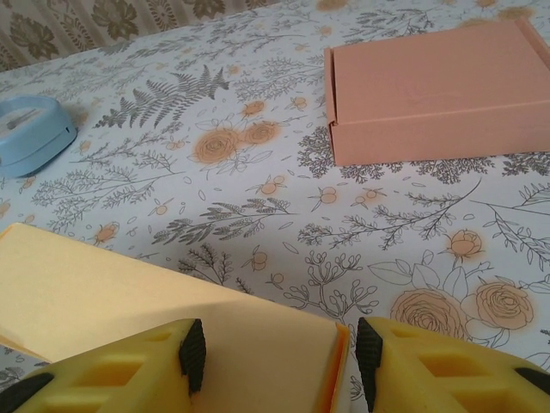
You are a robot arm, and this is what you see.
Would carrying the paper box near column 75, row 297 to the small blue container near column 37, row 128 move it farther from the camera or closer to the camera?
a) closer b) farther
b) farther
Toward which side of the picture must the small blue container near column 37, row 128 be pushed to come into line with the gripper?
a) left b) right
b) right
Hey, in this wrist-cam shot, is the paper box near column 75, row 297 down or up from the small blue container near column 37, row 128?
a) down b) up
a) down
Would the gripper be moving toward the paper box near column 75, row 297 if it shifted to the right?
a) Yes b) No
b) No
